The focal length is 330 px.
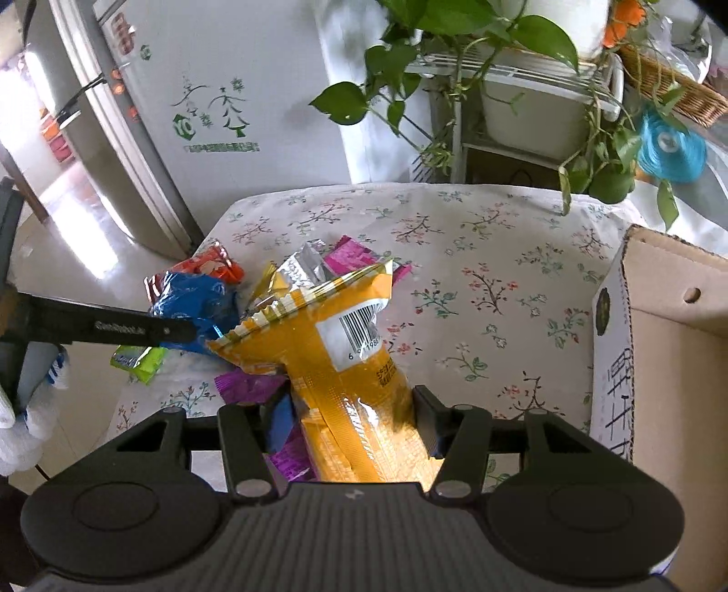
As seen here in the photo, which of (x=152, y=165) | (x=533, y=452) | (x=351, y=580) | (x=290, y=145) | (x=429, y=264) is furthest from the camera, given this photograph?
(x=152, y=165)

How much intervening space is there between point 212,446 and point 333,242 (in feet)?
0.98

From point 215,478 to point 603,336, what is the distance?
31.0cm

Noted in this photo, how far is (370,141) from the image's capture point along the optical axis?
0.41 meters

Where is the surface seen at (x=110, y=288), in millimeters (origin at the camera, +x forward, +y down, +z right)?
(896, -73, -792)

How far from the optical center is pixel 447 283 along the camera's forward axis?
298mm

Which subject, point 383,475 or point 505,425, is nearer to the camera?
point 505,425

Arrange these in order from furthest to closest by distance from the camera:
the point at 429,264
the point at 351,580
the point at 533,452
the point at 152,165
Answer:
the point at 152,165 > the point at 429,264 > the point at 533,452 > the point at 351,580

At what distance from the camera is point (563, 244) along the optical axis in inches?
12.04

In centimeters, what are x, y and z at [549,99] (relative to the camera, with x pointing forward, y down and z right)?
(40.1, -34.3, 31.7)

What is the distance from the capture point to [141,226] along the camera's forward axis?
0.84 meters

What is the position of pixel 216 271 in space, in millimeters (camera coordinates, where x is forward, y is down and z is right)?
(320, -40, -138)

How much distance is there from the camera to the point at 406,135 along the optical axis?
49.0 centimetres

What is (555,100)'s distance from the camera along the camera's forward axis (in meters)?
0.40

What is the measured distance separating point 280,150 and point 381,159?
146 millimetres

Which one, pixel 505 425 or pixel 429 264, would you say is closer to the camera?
pixel 505 425

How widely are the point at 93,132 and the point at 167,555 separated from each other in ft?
3.02

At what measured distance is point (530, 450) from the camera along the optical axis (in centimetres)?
6.5

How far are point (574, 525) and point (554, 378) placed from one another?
21.6cm

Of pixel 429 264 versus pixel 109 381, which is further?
pixel 109 381

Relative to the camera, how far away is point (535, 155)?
19.86 inches

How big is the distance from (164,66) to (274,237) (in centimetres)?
38.4

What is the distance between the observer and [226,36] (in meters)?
0.30
